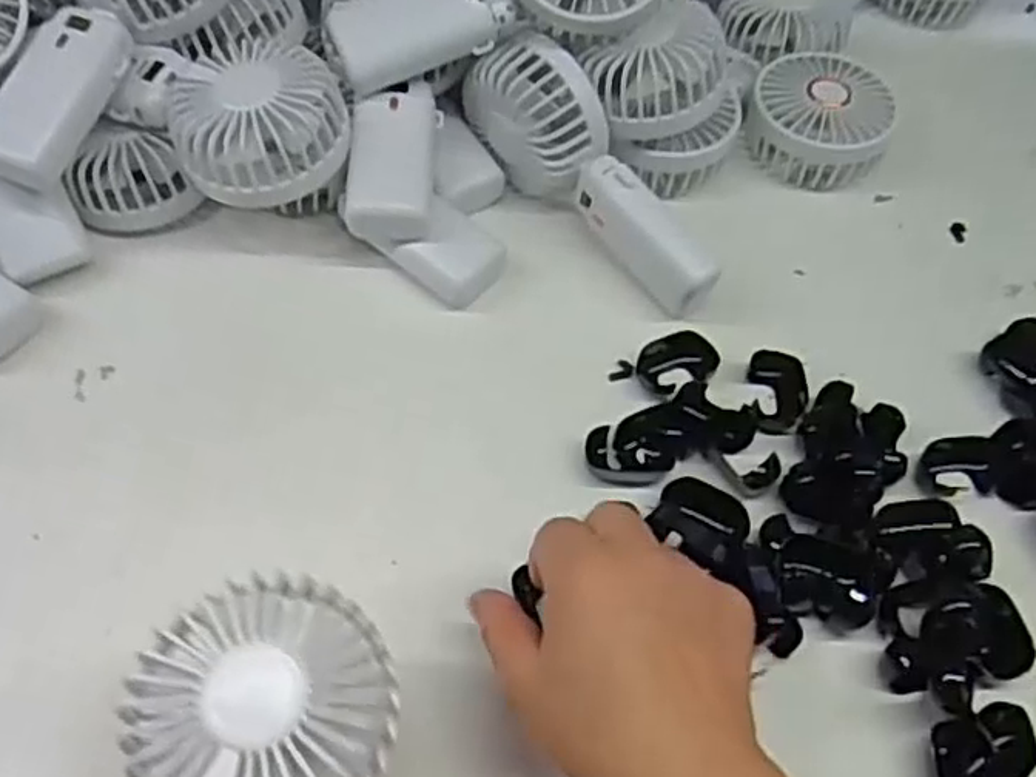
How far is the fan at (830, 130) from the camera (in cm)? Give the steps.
Endpoints: (745, 121), (895, 121)
Physical size ≈ 9.2 cm
Size in the image = 895 - 745 = 150 px
Focal length ≈ 950 px
Distance = focal length × physical size / size in the image = 950 × 9.2 / 150 = 58.3 cm
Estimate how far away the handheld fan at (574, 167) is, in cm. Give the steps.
Endpoints: (494, 48), (683, 315)
Physical size ≈ 18.0 cm
Size in the image = √((683 - 494)² + (315 - 48)²) = 327 px
Distance = focal length × physical size / size in the image = 950 × 18.0 / 327 = 52.3 cm
